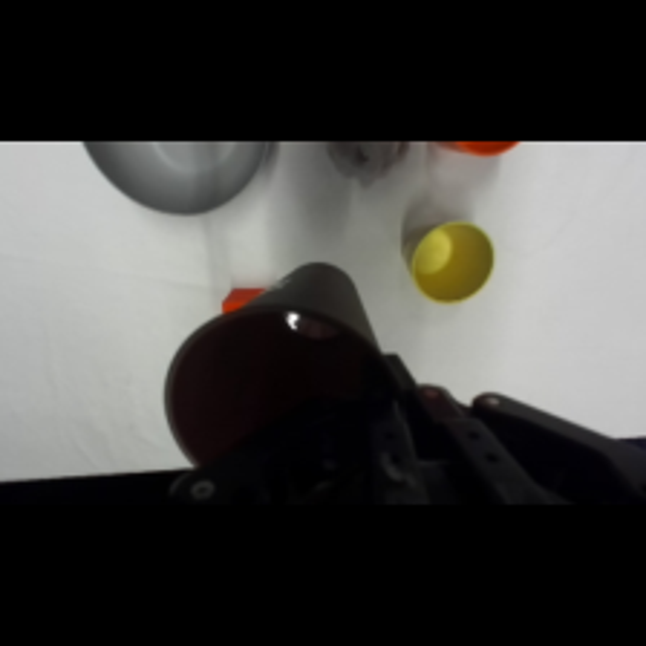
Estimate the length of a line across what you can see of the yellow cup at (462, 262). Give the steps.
Real span ~ 9.6 cm
Edge pixels: (410, 262), (494, 262)
Span in the image = 494 - 410 = 84 px
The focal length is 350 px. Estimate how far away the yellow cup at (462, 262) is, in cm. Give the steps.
Depth = focal length * real span / span in the image = 350 * 9.6 / 84 = 40.0 cm
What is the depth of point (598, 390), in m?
0.481
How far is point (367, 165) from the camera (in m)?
0.321
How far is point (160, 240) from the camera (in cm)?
40.6
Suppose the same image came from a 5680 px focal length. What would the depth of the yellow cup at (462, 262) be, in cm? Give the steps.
Depth = focal length * real span / span in the image = 5680 * 9.6 / 84 = 649.1 cm
